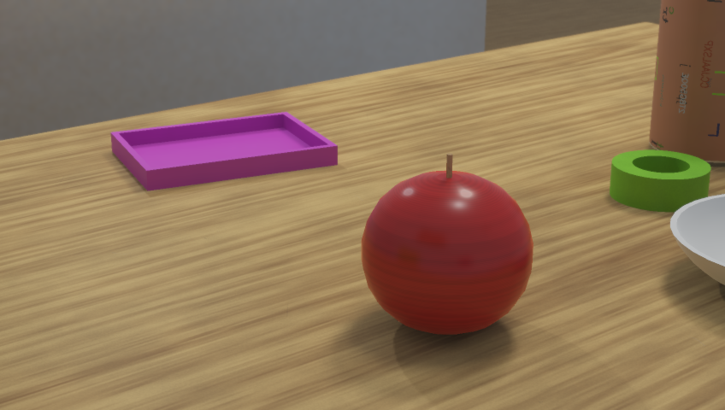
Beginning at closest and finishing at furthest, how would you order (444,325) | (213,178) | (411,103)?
(444,325)
(213,178)
(411,103)

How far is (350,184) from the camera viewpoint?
0.70m

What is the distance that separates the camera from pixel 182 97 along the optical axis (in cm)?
113.7

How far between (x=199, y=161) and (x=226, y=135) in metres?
0.09

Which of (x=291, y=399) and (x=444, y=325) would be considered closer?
(x=291, y=399)

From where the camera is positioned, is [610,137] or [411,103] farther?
[411,103]

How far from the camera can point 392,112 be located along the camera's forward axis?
2.799 feet

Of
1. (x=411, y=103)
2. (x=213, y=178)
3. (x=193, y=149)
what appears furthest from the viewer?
(x=411, y=103)

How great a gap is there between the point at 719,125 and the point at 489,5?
4221 millimetres

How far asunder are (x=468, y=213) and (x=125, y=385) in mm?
153

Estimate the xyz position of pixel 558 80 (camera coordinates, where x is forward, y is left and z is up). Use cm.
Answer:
(94.3, -15.5, 9.8)

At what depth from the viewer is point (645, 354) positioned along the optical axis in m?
0.50

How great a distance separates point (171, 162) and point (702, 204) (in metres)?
0.32

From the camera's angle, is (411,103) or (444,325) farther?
(411,103)

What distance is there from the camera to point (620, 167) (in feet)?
2.21

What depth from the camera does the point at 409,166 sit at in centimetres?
73.4

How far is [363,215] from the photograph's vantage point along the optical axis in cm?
65.2

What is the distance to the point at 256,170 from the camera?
28.14 inches

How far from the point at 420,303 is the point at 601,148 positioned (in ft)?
1.07

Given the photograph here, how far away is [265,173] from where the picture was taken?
718 millimetres

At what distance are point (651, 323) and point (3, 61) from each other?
678 mm

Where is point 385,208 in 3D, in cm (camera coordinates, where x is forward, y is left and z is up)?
(49.7, -0.9, -0.2)

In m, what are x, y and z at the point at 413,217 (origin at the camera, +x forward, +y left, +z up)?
(0.484, -0.021, -0.005)
